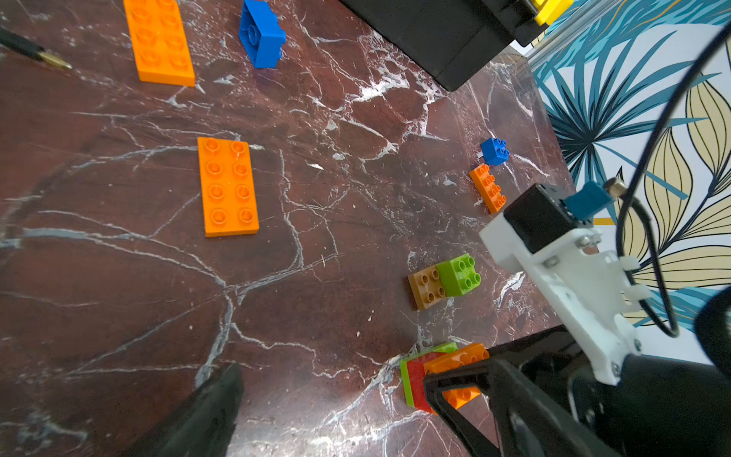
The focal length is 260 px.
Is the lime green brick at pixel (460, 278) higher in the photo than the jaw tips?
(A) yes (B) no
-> (A)
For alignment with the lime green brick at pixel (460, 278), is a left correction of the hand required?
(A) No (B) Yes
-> (A)
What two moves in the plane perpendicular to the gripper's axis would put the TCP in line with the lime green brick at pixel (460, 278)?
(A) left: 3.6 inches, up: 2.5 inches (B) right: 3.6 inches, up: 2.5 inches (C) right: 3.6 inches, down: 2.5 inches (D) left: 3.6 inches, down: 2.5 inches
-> (C)
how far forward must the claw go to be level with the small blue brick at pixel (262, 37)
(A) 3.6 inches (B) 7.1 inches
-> (B)
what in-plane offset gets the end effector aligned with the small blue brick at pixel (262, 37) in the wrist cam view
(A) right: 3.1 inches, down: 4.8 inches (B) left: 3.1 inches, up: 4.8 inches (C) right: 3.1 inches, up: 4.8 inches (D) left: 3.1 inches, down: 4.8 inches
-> (B)
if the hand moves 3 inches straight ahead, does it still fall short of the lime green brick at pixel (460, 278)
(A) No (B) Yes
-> (B)
